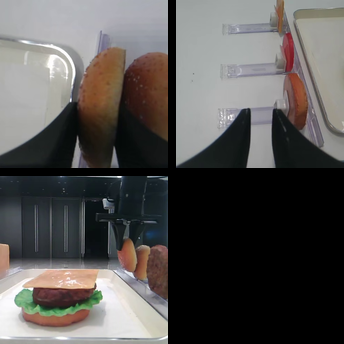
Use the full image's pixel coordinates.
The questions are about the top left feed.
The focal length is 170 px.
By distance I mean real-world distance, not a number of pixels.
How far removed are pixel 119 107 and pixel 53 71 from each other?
122mm

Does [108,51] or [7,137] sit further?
[7,137]

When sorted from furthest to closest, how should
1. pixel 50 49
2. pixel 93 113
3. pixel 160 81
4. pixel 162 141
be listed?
pixel 50 49
pixel 160 81
pixel 93 113
pixel 162 141

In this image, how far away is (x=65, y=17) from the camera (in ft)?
0.647

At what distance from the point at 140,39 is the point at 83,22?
0.070 metres

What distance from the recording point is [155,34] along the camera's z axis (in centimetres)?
19.2

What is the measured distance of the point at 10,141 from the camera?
22.4 centimetres

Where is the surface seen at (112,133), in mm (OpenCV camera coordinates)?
(16, 27, 95)

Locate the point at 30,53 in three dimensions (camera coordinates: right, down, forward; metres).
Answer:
(-0.063, -0.036, 0.205)

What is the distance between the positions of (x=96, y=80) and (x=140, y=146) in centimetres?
4.4

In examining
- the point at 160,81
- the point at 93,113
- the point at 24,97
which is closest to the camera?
the point at 93,113

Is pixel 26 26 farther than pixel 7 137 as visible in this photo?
No

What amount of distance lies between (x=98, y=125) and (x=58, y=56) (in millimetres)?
126

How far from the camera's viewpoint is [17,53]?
0.675 ft

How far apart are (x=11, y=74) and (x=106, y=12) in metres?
0.133

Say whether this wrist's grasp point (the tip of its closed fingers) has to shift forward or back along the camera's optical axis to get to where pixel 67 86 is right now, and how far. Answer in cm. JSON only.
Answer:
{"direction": "forward", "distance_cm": 8.5}

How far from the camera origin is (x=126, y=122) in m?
0.088

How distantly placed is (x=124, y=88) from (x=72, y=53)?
0.088 meters

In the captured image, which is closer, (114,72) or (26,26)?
(114,72)

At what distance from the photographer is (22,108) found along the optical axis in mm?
216

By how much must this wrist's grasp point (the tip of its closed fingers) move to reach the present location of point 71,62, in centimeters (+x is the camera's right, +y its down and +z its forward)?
(-2.1, -4.4, 6.0)

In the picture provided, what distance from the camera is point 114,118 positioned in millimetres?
94

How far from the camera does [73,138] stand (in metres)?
0.103

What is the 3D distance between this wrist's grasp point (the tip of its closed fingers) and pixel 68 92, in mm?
90

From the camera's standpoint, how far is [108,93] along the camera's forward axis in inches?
3.65

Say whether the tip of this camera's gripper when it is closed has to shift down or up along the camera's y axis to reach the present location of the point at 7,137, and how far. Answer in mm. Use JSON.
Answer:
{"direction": "down", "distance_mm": 44}

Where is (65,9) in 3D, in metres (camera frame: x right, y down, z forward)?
(-0.022, -0.086, 0.195)
